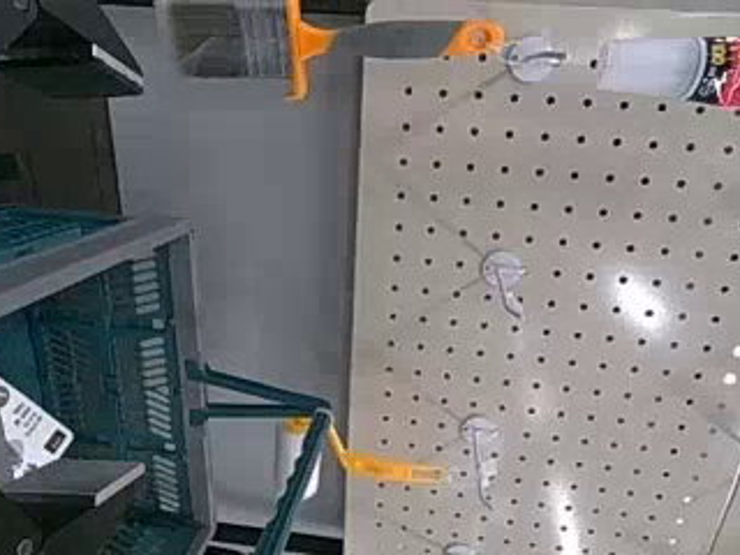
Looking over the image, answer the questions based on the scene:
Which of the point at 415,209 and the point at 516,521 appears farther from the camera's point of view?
the point at 516,521

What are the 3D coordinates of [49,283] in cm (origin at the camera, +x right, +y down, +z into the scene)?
(-15.3, 0.3, 24.4)

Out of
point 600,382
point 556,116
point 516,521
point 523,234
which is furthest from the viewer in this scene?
point 516,521

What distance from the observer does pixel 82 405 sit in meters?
0.444

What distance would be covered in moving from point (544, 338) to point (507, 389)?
6.5 centimetres

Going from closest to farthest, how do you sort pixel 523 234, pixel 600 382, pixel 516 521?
pixel 523 234
pixel 600 382
pixel 516 521

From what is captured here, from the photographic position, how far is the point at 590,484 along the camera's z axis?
0.511m

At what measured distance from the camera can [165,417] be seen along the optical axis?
0.435m

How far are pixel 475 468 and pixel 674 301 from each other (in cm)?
25.8

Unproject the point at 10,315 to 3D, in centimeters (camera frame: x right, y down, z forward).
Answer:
(-29.2, 3.1, 41.5)

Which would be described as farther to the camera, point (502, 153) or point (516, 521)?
point (516, 521)

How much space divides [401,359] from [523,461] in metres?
0.170

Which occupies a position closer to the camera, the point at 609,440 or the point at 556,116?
the point at 556,116

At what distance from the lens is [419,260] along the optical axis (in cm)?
46.2

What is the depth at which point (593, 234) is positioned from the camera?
429 millimetres

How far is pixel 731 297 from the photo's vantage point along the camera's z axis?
1.399 ft

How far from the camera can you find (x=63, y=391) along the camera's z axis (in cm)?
44.3

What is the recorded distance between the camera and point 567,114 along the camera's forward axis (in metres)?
0.403

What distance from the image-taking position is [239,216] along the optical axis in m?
0.513

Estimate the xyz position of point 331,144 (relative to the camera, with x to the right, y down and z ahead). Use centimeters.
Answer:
(-3.5, -12.5, 47.4)

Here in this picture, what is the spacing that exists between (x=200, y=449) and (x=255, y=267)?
0.187 meters

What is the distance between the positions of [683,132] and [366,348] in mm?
333
